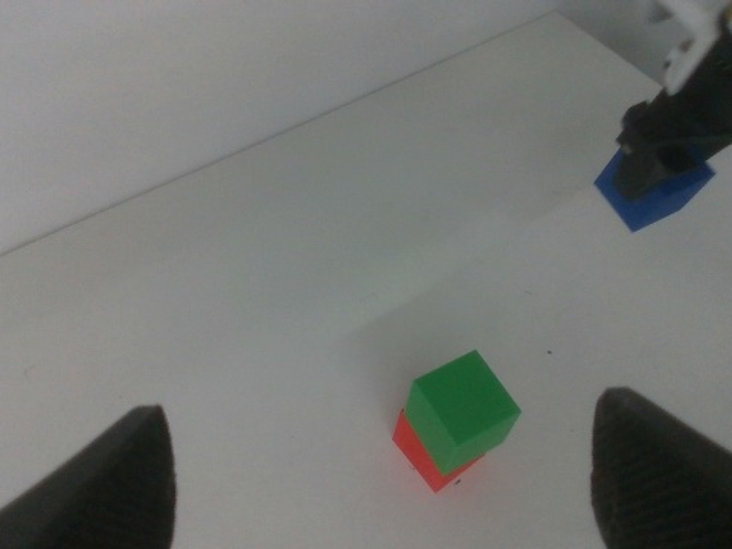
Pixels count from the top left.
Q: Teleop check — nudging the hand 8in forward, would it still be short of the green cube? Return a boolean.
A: true
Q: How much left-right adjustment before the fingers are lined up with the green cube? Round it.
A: 2in right, approximately.
